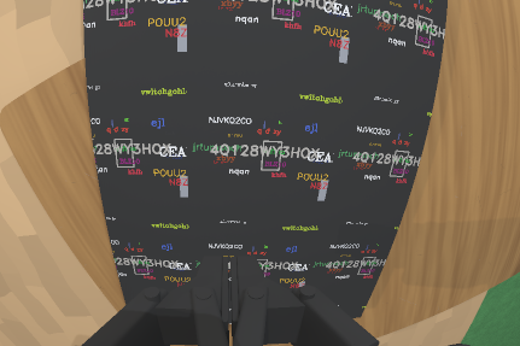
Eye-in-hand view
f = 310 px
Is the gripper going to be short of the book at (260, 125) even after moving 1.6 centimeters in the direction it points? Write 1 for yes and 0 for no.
1
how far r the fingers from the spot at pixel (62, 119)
roughly 4.1 inches
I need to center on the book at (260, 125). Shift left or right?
Hmm, right.
